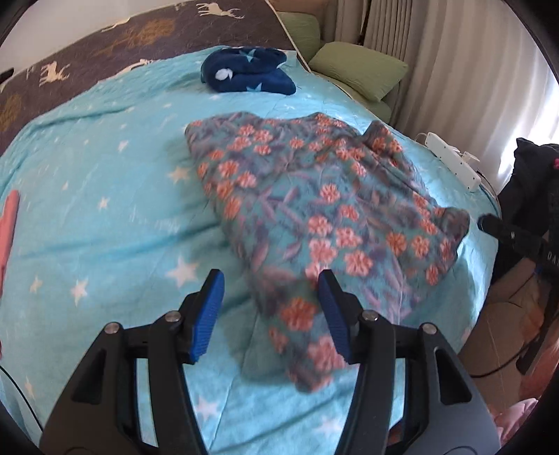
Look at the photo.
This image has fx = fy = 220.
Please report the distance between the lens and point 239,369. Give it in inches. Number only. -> 4.6
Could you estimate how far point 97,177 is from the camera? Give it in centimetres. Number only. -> 22.5
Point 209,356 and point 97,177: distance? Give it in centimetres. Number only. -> 27.4
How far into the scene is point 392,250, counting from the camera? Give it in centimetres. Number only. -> 14.9
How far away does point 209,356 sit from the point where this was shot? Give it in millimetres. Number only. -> 121
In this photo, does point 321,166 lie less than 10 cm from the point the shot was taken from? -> No
